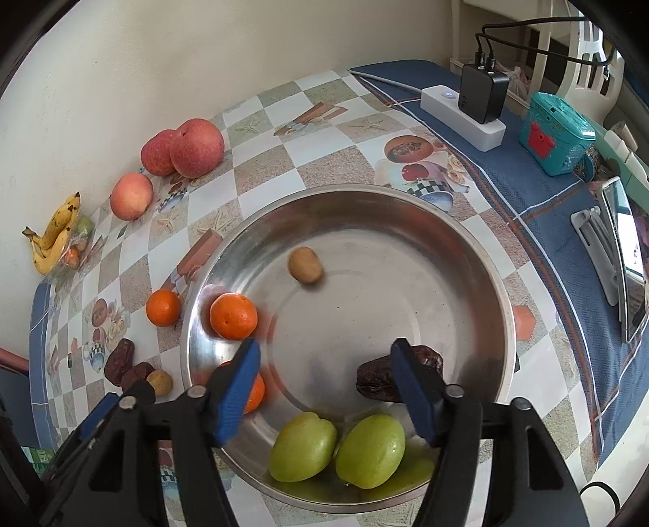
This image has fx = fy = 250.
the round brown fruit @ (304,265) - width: 1 inch
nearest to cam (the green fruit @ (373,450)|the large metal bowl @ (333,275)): The green fruit
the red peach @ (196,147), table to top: 2 inches
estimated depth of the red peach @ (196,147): 9 inches
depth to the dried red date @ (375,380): 5 inches
